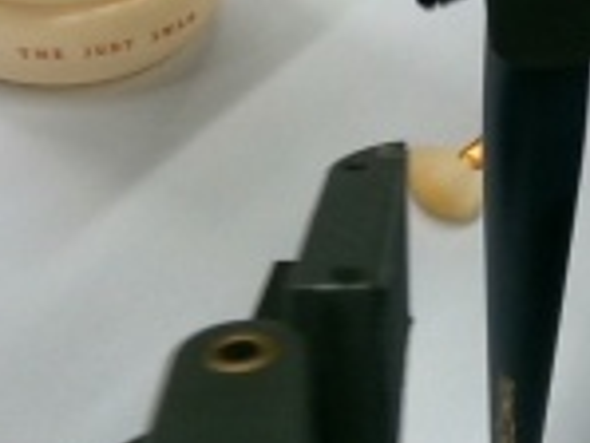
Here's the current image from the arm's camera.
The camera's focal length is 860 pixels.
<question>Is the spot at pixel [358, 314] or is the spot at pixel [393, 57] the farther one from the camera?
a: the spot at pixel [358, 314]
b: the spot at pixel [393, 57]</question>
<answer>b</answer>
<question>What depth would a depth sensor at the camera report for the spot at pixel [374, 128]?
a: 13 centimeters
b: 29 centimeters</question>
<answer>b</answer>
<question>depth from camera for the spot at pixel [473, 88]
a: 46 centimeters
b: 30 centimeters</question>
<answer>b</answer>
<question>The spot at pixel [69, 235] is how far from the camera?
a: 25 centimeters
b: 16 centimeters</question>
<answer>a</answer>
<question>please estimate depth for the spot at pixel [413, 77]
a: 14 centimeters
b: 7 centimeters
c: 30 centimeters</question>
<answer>c</answer>
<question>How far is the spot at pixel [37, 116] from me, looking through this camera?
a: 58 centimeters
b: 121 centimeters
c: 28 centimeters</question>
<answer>c</answer>
